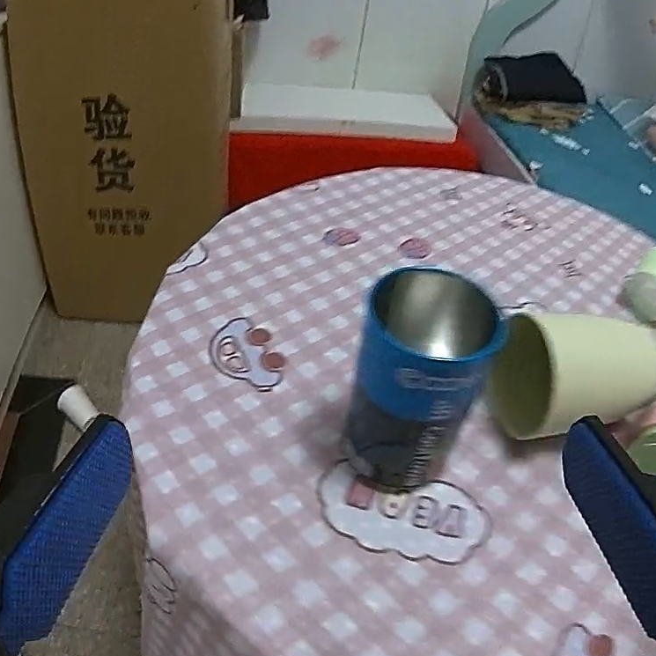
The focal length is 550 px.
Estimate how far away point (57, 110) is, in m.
0.97
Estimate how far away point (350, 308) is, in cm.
41.2
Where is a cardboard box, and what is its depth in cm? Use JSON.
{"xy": [121, 61], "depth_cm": 93.2}
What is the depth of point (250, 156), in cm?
145.0
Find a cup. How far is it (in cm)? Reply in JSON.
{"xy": [433, 335], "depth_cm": 25.8}
